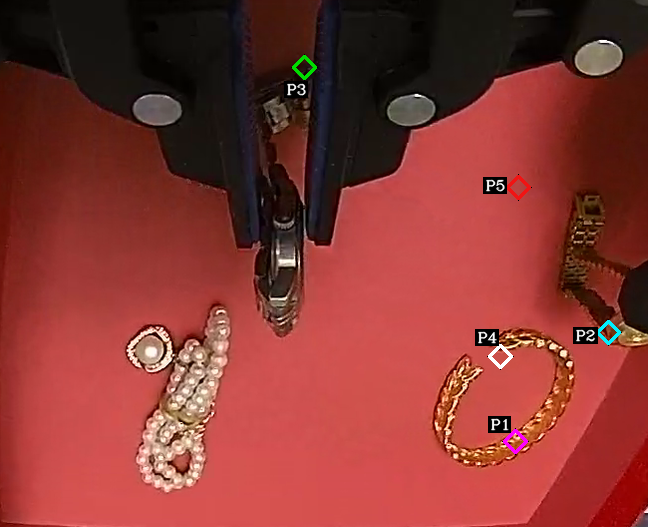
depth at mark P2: 17.7 cm
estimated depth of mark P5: 19.0 cm
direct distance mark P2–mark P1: 7.6 cm
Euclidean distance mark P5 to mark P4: 6.4 cm
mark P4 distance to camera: 21.5 cm
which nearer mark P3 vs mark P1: Mark P3
